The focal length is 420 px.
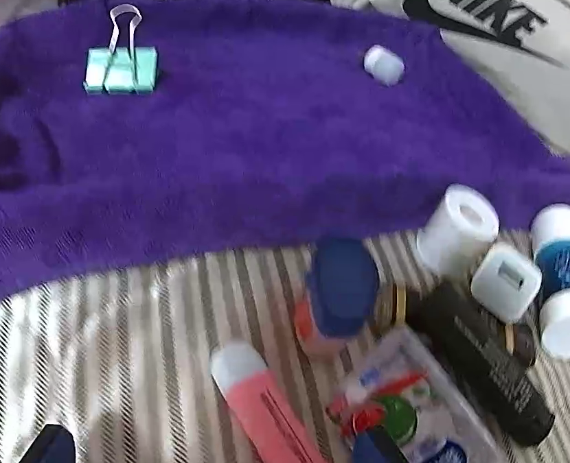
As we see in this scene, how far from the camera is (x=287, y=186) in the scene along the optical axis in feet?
0.507

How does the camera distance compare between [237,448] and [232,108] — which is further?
[232,108]

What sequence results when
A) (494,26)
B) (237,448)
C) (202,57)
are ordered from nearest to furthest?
(237,448) → (202,57) → (494,26)

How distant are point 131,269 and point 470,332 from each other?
133 mm

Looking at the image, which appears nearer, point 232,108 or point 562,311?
point 562,311

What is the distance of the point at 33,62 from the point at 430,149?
0.257m

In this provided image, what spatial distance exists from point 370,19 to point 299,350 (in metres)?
0.294

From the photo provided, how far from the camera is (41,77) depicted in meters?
0.224

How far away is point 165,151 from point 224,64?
0.340ft

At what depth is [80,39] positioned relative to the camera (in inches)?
9.82

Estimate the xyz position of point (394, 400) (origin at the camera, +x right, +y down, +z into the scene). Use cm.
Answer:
(3.3, 4.7, 11.3)

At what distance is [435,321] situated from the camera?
14.8 centimetres

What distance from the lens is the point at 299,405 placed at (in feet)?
0.442

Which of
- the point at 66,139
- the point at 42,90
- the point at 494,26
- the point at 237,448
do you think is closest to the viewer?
the point at 237,448

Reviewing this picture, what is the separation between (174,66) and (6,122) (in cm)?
11.4

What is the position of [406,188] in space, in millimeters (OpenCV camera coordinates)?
(52, -19, 175)

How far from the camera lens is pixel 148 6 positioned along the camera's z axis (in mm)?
265

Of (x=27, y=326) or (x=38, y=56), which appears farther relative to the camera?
(x=38, y=56)

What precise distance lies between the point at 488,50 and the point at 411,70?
78 millimetres

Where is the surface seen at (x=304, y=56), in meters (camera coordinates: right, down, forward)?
(0.019, -0.132, 0.299)

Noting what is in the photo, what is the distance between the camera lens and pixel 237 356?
132 mm

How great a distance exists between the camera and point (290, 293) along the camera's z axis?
0.163m

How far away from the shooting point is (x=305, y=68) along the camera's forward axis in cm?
28.5
